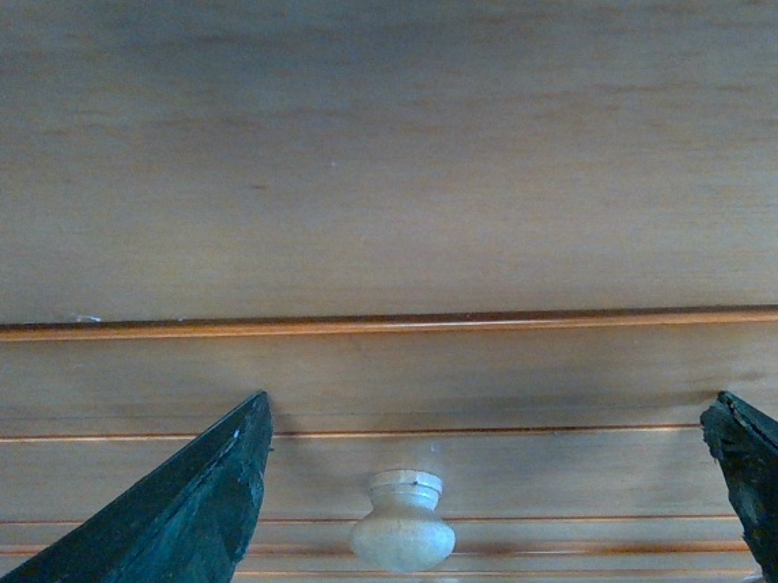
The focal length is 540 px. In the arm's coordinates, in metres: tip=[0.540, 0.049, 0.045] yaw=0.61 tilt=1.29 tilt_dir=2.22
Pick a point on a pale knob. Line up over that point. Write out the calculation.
Pale knob: pixel (404, 526)
Spot straight below the gripper: (478, 402)
Gap right in the image ≈ -0.019 m
Gap up in the image ≈ -0.009 m
Image right, in the arm's axes = (cos(yaw), sin(yaw)) = (cos(0.61), sin(0.61)) = (0.820, 0.573)
Image up, in the arm's axes = (-sin(yaw), cos(yaw)) = (-0.573, 0.820)
Move = gap right × image right + gap up × image up = -0.019 × (0.820, 0.573) + (-0.009) × (-0.573, 0.820) = (-0.010, -0.018) m
Goal = tip + move = (0.540, 0.049) + (-0.010, -0.018) = (0.530, 0.031) m
Length of the move = √((-0.010)² + (-0.018)²) = 0.021 m
Lined up to begin with (within 0.02 m)? 0.021 ≥ 0.02, so no
